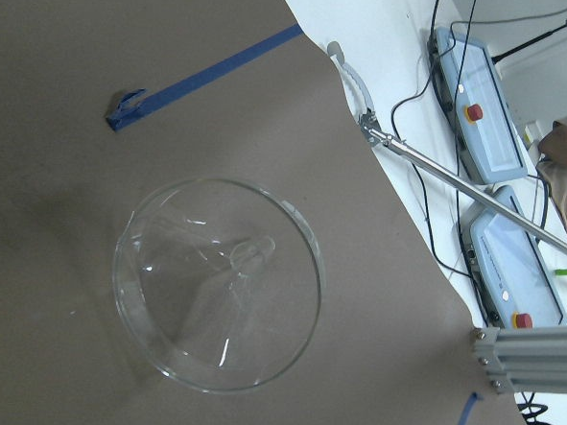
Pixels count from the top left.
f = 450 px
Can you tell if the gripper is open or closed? No, the gripper's fingers can't be made out clearly enough to tell whether it is open or closed.
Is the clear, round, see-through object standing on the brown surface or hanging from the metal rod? It is resting on the brown surface.
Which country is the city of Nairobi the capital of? Nairobi is the capital of Kenya.
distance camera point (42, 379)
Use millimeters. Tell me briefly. The estimated depth of point (42, 379) from the camera is 212 mm.
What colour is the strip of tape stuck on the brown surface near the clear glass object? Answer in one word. Blue.
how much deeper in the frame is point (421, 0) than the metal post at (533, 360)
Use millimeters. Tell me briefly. Point (421, 0) sits deeper in the scene than the metal post at (533, 360), by 427 mm.
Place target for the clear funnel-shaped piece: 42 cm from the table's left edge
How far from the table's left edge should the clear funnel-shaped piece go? 42 cm
